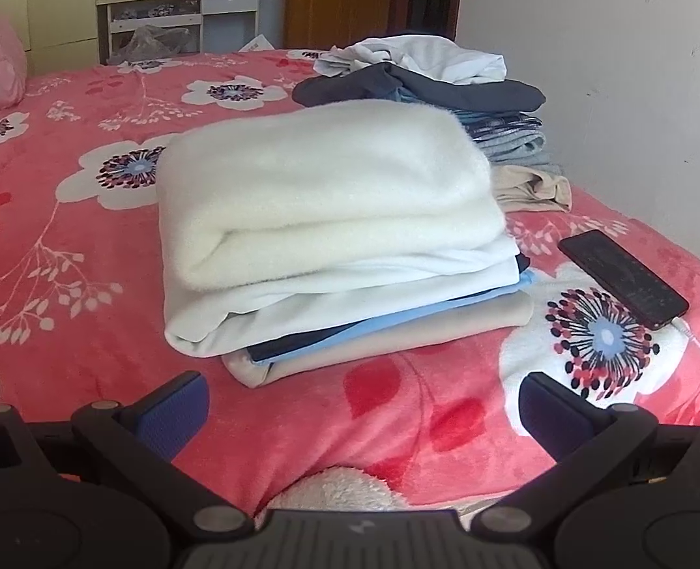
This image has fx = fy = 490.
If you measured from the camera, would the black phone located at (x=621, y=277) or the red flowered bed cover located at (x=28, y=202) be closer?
The black phone
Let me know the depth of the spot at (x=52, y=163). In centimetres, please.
About 67.5 cm
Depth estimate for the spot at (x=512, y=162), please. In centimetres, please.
About 58.0 cm
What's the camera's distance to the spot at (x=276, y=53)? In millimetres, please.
About 1383 mm
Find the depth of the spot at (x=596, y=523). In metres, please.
About 0.053 m
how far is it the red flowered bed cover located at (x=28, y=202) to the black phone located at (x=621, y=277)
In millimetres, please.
About 770 mm
